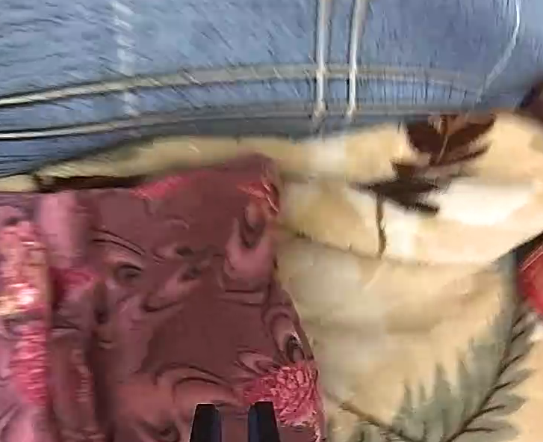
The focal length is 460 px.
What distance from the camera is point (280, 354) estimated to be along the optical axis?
196mm

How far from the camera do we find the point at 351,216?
0.812ft

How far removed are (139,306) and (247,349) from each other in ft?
0.169

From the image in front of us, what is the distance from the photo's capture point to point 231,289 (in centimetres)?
20.4

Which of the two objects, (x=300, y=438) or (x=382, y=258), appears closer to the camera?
(x=300, y=438)

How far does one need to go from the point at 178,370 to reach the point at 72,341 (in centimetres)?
4.8

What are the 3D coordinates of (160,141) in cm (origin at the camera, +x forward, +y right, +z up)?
(22.1, -5.3, 4.0)

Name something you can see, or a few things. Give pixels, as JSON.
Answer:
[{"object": "leaf-patterned blanket", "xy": [450, 386]}, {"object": "purple floral garment", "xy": [16, 386]}]

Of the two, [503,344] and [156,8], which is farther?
[503,344]

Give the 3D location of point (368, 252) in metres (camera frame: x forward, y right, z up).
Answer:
(0.249, 0.053, -0.016)

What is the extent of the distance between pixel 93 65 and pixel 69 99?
1.9cm

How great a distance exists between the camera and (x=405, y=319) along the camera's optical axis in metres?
0.246

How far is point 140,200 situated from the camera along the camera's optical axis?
0.214 meters

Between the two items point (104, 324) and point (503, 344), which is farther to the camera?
point (503, 344)

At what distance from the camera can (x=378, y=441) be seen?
0.209m

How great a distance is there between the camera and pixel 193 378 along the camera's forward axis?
0.602 ft

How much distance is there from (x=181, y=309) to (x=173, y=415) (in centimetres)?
4.8

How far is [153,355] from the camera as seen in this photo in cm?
18.8
